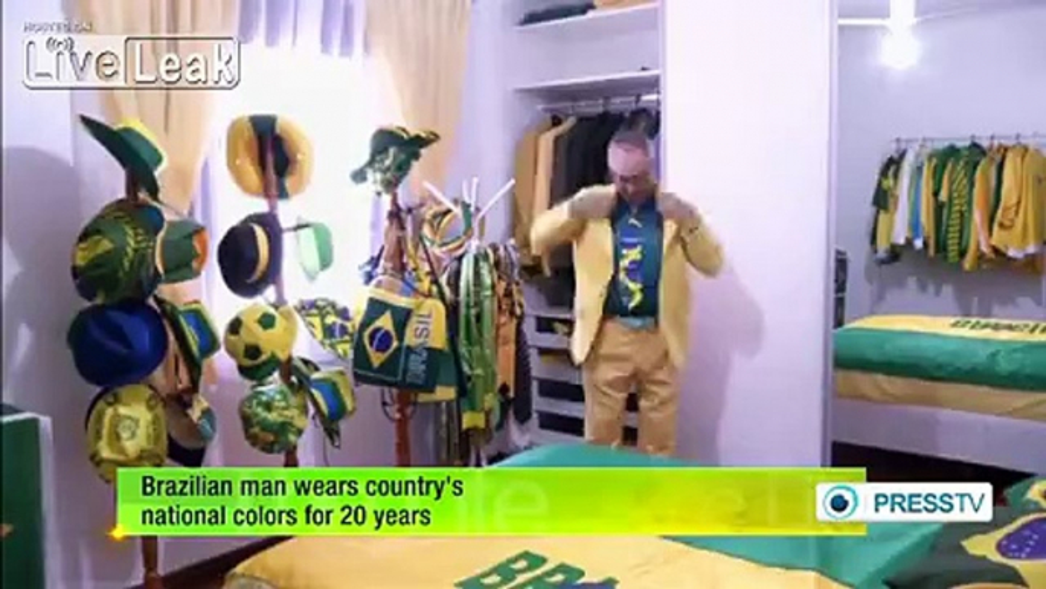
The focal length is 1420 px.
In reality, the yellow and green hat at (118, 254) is 0.3 metres wide.
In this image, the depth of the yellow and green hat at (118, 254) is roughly 4.6 metres.
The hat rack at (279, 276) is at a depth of 4.9 metres.
